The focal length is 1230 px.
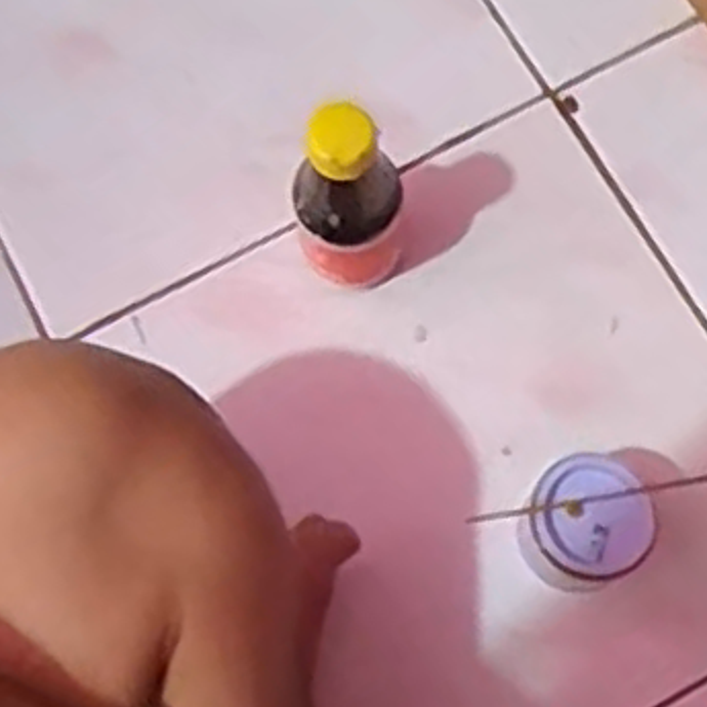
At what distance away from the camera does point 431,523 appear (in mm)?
595

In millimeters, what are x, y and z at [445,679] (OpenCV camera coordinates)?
(44, 153, 583)

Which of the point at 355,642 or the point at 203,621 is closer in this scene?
the point at 203,621

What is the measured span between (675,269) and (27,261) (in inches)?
15.35

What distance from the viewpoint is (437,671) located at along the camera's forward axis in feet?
1.918

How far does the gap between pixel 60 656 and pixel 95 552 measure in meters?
0.035

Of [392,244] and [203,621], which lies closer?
[203,621]

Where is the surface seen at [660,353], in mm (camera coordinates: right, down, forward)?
(157, 0, 620)

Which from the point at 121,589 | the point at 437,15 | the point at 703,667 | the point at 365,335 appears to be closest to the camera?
the point at 121,589

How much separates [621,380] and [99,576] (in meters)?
0.312

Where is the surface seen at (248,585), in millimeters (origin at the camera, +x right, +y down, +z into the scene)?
(-35, 78, 418)

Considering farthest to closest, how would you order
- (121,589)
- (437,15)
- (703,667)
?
1. (437,15)
2. (703,667)
3. (121,589)

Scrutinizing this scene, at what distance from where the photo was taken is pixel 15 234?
748mm

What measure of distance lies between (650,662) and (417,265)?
0.228 metres

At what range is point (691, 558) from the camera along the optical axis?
1.931 feet

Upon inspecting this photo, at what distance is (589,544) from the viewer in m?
0.547

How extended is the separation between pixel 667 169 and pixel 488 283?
0.116 meters

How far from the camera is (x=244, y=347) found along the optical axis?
0.641 meters

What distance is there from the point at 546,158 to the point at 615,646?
250 millimetres

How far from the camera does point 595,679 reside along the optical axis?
577mm

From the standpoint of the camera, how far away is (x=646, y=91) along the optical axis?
0.655 m

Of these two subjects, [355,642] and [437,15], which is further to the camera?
[437,15]

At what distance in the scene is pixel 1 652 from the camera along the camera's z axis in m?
0.387
